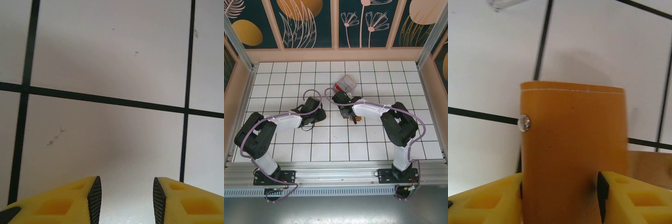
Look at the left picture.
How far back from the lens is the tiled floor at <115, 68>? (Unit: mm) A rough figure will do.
about 117 mm
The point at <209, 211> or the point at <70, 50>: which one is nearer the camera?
the point at <209, 211>
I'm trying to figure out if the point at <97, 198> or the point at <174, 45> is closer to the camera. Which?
the point at <97, 198>
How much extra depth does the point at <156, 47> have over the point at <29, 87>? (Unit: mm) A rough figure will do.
about 25 mm
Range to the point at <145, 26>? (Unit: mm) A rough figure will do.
about 125 mm
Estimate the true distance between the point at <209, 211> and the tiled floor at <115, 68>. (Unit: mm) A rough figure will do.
about 85 mm
